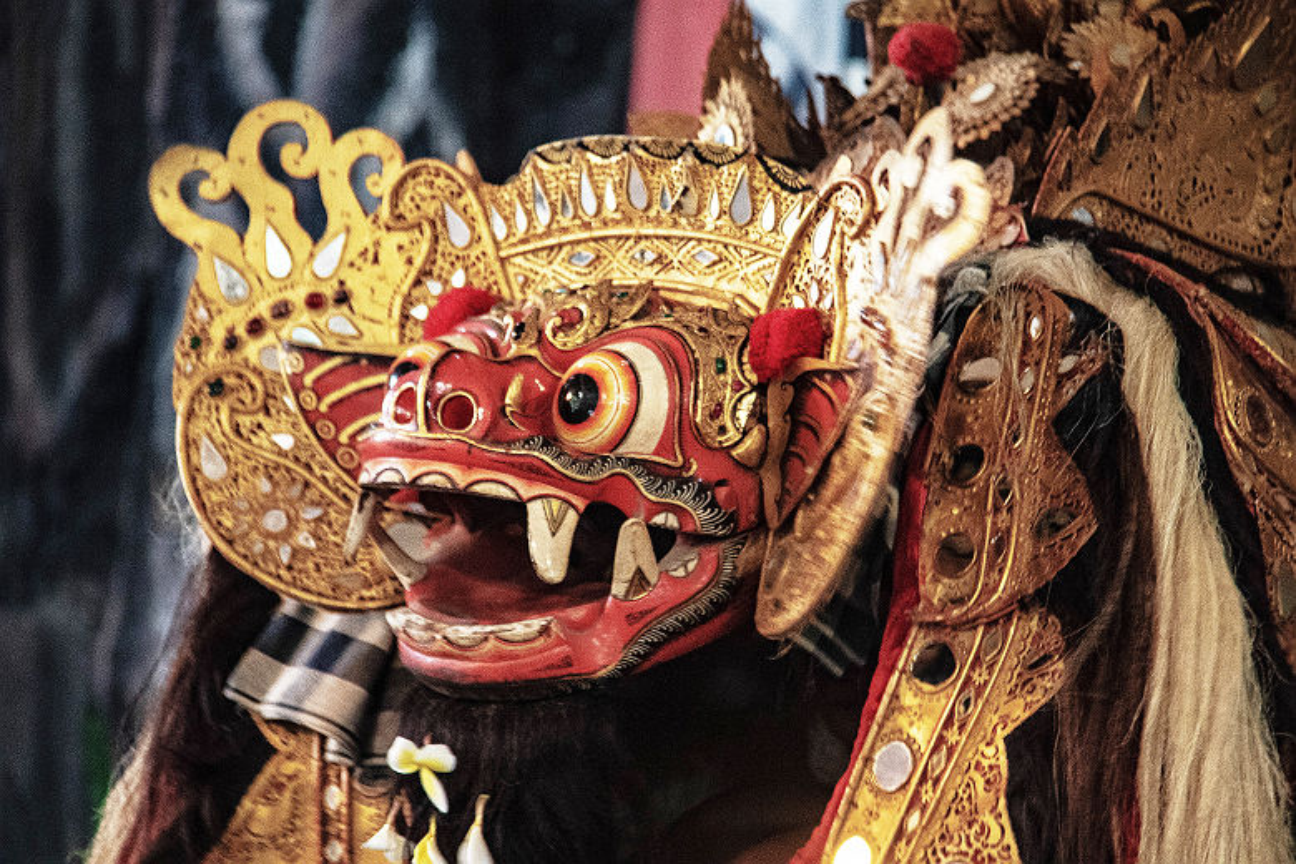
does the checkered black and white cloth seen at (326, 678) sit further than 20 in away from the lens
Yes.
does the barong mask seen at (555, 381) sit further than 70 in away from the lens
No.
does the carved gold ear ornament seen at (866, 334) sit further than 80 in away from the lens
No.
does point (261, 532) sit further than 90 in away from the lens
No.
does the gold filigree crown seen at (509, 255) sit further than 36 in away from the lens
Yes.
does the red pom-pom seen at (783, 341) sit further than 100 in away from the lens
No.
